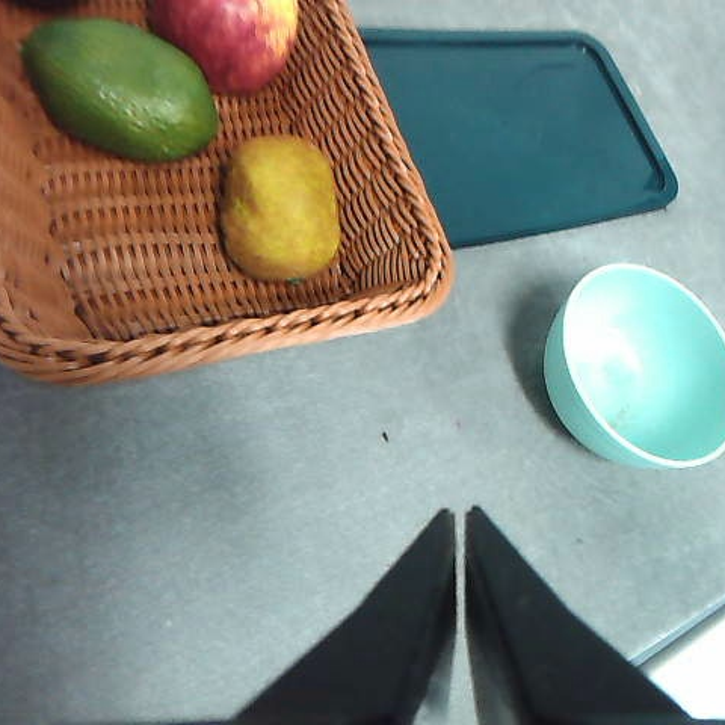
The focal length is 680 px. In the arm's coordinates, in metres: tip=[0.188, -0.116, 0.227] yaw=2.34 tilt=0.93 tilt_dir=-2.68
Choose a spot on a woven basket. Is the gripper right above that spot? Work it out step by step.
Woven basket: pixel (58, 257)
Where the gripper would land: (278, 659)
Error right in the picture: about -0.120 m
Error up in the picture: about 0.155 m
Picture right, in the arm's axes = (cos(yaw), sin(yaw)) = (cos(2.34), sin(2.34)) = (-0.696, 0.718)
Picture up, in the arm's axes = (-sin(yaw), cos(yaw)) = (-0.718, -0.696)
Move = error right * picture right + error up * picture up = -0.120 * (-0.696, 0.718) + 0.155 * (-0.718, -0.696) = (-0.028, -0.194) m
Target = tip + move = (0.188, -0.116) + (-0.028, -0.194) = (0.160, -0.310) m
Distance to move = sqrt((-0.028)^2 + (-0.194)^2) = 0.196 m
Lined up (within 0.02 m)? 0.196 >= 0.02, so no
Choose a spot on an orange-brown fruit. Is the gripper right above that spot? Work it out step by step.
Orange-brown fruit: pixel (280, 206)
Where the gripper would land: (278, 659)
Error right in the picture: about -0.033 m
Error up in the picture: about 0.181 m
Picture right, in the arm's axes = (cos(yaw), sin(yaw)) = (cos(2.34), sin(2.34)) = (-0.696, 0.718)
Picture up, in the arm's axes = (-sin(yaw), cos(yaw)) = (-0.718, -0.696)
Move = error right * picture right + error up * picture up = -0.033 * (-0.696, 0.718) + 0.181 * (-0.718, -0.696) = (-0.107, -0.150) m
Target = tip + move = (0.188, -0.116) + (-0.107, -0.150) = (0.081, -0.266) m
Distance to move = sqrt((-0.107)^2 + (-0.150)^2) = 0.184 m
Lined up (within 0.02 m)? 0.184 >= 0.02, so no
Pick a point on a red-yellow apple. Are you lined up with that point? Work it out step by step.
Red-yellow apple: pixel (227, 33)
Where the gripper would land: (278, 659)
Error right in the picture: about -0.071 m
Error up in the picture: about 0.265 m
Picture right, in the arm's axes = (cos(yaw), sin(yaw)) = (cos(2.34), sin(2.34)) = (-0.696, 0.718)
Picture up, in the arm's axes = (-sin(yaw), cos(yaw)) = (-0.718, -0.696)
Move = error right * picture right + error up * picture up = -0.071 * (-0.696, 0.718) + 0.265 * (-0.718, -0.696) = (-0.141, -0.235) m
Target = tip + move = (0.188, -0.116) + (-0.141, -0.235) = (0.047, -0.351) m
Distance to move = sqrt((-0.141)^2 + (-0.235)^2) = 0.274 m
Lined up (within 0.02 m)? 0.274 >= 0.02, so no
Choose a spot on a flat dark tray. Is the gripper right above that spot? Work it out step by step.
Flat dark tray: pixel (511, 127)
Where the gripper would land: (278, 659)
Error right in the picture: about 0.112 m
Error up in the picture: about 0.343 m
Picture right, in the arm's axes = (cos(yaw), sin(yaw)) = (cos(2.34), sin(2.34)) = (-0.696, 0.718)
Picture up, in the arm's axes = (-sin(yaw), cos(yaw)) = (-0.718, -0.696)
Move = error right * picture right + error up * picture up = 0.112 * (-0.696, 0.718) + 0.343 * (-0.718, -0.696) = (-0.324, -0.158) m
Target = tip + move = (0.188, -0.116) + (-0.324, -0.158) = (-0.136, -0.274) m
Distance to move = sqrt((-0.324)^2 + (-0.158)^2) = 0.360 m
Lined up (within 0.02 m)? 0.360 >= 0.02, so no
